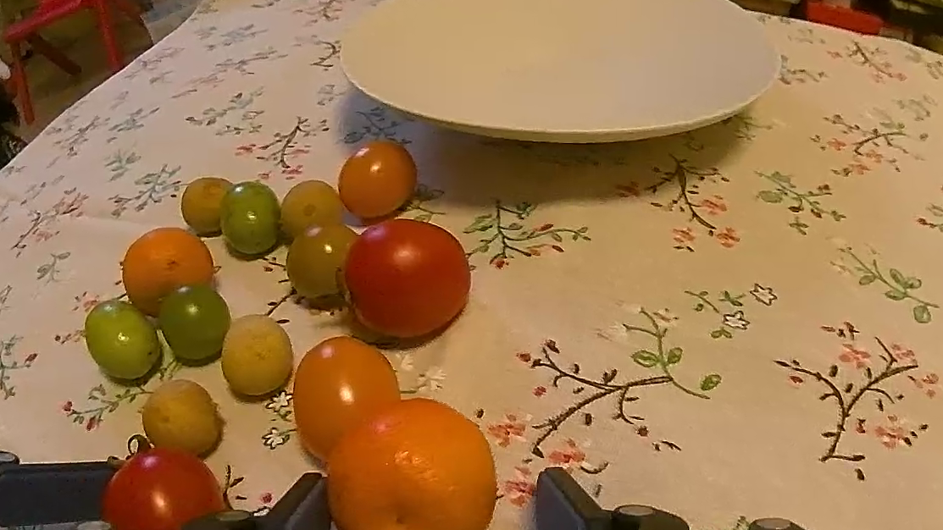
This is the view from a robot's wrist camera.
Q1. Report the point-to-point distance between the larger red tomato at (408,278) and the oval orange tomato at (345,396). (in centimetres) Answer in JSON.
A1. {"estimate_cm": 4.4}

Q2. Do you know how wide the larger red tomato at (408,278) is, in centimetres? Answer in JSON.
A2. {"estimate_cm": 4.0}

